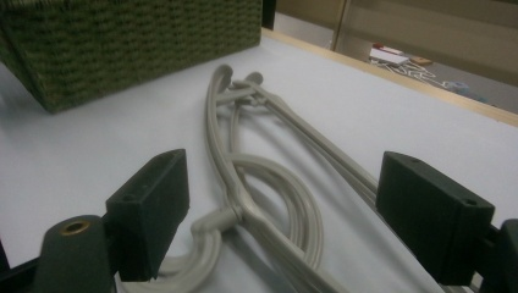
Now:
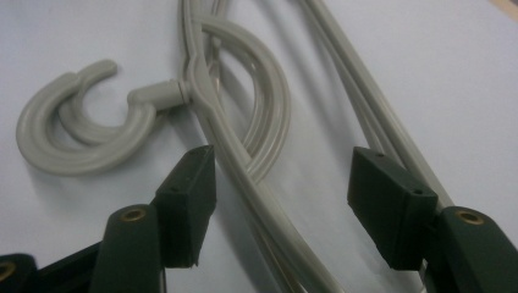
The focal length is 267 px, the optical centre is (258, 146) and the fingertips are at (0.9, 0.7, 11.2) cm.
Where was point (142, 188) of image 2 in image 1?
out of view
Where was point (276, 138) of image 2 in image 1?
[317, 231]
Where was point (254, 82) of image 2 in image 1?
[281, 193]
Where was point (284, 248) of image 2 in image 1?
out of view
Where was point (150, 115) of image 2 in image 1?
[218, 238]
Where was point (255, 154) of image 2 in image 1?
[305, 249]
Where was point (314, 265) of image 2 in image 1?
out of view
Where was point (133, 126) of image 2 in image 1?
[208, 251]
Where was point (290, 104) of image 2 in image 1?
[315, 202]
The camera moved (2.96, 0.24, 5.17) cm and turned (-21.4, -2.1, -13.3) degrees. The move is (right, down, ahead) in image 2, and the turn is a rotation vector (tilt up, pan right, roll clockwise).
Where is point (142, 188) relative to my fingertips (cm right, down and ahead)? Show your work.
Match in image 1: out of view, so can't triangulate
Depth ~ 14.6 cm
Right of the camera = (x - centre x) * depth / focal length = (142 - 258) * 14.6 / 267 = -6.3 cm
Down from the camera = (y - centre y) * depth / focal length = (188 - 146) * 14.6 / 267 = 2.3 cm
From the fingertips = (right, down, depth) - fingertips = (-6.3, 2.3, 14.6) - (0.9, 0.7, 11.2) = (-7.2, 1.6, 3.4) cm
Between the fingers? no
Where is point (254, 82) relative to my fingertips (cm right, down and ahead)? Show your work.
Match in image 1: (281, 193)
Lens distortion: small
With the camera's turn undone = (281, 193) rotated by (21.4, 2.1, 13.3) degrees = (291, 98)
Disparity in x = 291 - 254 = 37 px
Pixels from centre = 291 - 258 = 33 px
Depth = (focal length * move right - pixels from centre * move ahead) / disparity = (267 * 2.96 - 33 * 5.17) / 37 = (790.32 - 170.61) / 37 = 619.71 / 37 = 16.7 cm
Right of the camera = (x - centre x) * depth / focal length = (254 - 258) * 16.7 / 267 = -0.3 cm
Down from the camera = (y - centre y) * depth / focal length = (82 - 146) * 16.7 / 267 = -4.0 cm
From the fingertips = (right, down, depth) - fingertips = (-0.3, -4.0, 16.7) - (0.9, 0.7, 11.2) = (-1.2, -4.7, 5.5) cm
Between the fingers? no
